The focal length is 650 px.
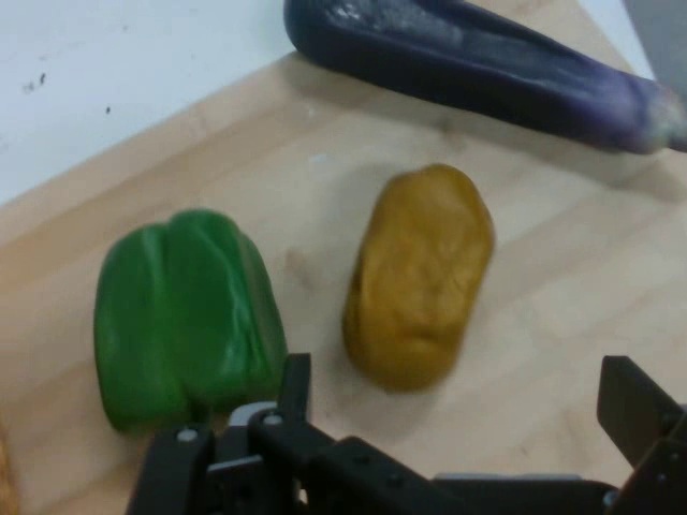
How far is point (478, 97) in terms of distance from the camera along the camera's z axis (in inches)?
12.11

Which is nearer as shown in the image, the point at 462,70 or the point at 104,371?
the point at 104,371

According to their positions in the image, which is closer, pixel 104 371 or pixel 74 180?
pixel 104 371

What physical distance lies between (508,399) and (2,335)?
0.233 metres

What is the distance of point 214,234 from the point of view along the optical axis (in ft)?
0.837

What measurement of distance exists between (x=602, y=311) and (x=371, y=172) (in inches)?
4.86

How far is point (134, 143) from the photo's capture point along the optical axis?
0.330 meters

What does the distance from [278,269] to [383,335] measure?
0.080 metres

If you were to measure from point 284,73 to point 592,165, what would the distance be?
15.8 cm

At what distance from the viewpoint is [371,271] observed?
9.85 inches

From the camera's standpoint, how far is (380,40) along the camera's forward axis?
0.303 meters

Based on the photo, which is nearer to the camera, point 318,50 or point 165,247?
point 165,247

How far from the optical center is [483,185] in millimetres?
311

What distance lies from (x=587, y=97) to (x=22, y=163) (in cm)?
27.4

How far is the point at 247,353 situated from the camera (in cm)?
23.6

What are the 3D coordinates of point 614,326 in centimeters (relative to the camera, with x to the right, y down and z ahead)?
(11.9, 3.1, 28.8)

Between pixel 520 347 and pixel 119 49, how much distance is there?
25.5 cm

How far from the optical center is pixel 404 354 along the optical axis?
0.246m

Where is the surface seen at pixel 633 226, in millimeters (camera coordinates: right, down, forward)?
(133, -14, 300)

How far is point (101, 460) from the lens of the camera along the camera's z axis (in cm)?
28.7

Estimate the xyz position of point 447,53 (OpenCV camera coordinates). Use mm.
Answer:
(47, -93, 298)
